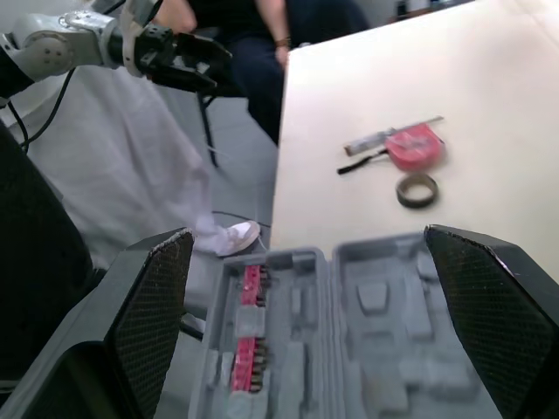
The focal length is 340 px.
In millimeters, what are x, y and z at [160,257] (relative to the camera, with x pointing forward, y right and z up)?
(79, -28, -11)

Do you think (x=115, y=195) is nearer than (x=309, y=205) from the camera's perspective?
No

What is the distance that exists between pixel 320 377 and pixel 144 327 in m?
0.238

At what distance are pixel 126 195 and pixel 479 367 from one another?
2.463 feet

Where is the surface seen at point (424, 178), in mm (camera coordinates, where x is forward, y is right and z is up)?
(384, 164, 36)

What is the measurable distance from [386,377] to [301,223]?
0.193 m

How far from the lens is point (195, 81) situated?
1.368ft

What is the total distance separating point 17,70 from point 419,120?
0.495 meters

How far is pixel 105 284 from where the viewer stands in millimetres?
66

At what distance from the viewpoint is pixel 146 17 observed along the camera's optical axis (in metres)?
0.396

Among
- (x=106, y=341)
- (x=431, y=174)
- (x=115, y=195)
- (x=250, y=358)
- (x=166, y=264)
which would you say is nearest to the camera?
(x=106, y=341)

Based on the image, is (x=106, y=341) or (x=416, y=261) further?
(x=416, y=261)

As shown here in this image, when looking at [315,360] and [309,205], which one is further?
[309,205]

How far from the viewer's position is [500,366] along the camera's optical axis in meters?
0.070

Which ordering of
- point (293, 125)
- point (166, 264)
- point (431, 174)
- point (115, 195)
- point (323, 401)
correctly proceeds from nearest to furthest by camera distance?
point (166, 264)
point (323, 401)
point (431, 174)
point (293, 125)
point (115, 195)

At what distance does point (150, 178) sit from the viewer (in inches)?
32.53

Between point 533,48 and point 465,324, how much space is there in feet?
1.862

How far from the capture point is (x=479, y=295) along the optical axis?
76 millimetres

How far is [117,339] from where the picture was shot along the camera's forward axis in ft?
0.191

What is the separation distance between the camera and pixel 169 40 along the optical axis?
407 mm

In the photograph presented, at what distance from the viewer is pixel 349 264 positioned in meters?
0.343

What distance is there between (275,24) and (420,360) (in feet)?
3.881

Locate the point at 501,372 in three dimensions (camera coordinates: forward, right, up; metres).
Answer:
(0.069, 0.046, -0.033)
